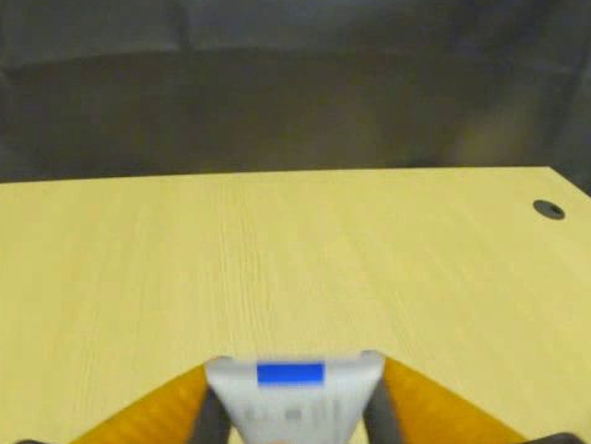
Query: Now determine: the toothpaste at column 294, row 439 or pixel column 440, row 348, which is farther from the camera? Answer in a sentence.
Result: For the toothpaste at column 294, row 439 versus pixel column 440, row 348, the deeper object is pixel column 440, row 348.
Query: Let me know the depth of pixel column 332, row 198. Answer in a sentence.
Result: Pixel column 332, row 198 lies at roughly 20.8 inches from the camera.
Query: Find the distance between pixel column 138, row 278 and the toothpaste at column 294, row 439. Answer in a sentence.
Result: The distance from pixel column 138, row 278 to the toothpaste at column 294, row 439 is 11.7 inches.
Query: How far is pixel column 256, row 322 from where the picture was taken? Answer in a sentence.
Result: From the viewpoint of this photo, pixel column 256, row 322 is 13.0 inches away.
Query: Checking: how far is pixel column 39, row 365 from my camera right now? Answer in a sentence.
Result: The range from the camera to pixel column 39, row 365 is 10.0 inches.
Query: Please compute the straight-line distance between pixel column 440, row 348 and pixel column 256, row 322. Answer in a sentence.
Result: The estimated distance from pixel column 256, row 322 to pixel column 440, row 348 is 6.5 inches.
